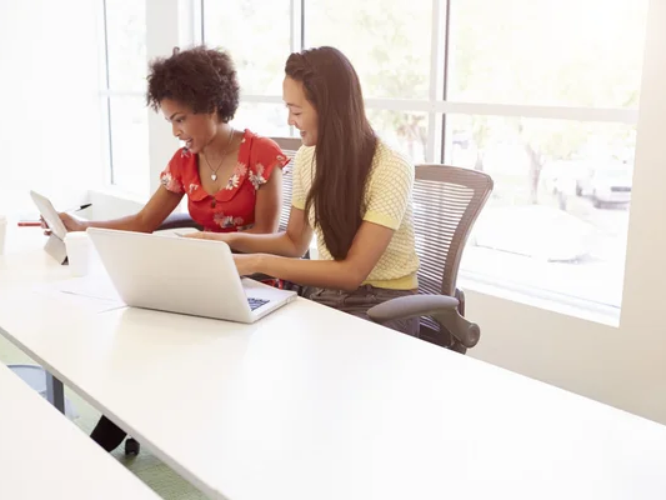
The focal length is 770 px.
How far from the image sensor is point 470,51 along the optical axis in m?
3.03

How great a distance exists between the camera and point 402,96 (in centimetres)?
331

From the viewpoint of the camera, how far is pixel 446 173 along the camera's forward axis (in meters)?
1.99

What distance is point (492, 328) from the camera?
2.89m

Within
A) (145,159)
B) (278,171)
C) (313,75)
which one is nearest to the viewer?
(313,75)

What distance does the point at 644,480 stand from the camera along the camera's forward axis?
949 mm

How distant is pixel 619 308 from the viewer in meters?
2.64

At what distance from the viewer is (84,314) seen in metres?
1.63

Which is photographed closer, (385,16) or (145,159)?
(385,16)

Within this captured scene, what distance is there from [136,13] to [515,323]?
3.59 m

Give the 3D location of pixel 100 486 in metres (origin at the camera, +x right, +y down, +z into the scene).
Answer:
(-0.27, 0.28, 0.92)

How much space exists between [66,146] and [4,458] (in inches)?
189

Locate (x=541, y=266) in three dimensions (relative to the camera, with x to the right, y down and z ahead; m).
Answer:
(0.79, 0.06, 2.94)

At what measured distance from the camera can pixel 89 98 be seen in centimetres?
552

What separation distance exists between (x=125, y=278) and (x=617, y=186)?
175cm

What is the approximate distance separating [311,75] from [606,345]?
1.34m

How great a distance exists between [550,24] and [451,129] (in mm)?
583

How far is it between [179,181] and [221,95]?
0.36 meters

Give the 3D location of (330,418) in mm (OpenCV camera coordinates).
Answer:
(-4, 243, 1118)

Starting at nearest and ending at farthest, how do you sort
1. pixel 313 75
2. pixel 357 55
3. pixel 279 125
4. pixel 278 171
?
pixel 313 75
pixel 278 171
pixel 357 55
pixel 279 125

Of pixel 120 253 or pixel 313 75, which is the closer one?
pixel 120 253

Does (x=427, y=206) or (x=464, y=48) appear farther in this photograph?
(x=464, y=48)

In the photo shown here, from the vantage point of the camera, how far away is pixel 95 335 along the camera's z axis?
1493mm
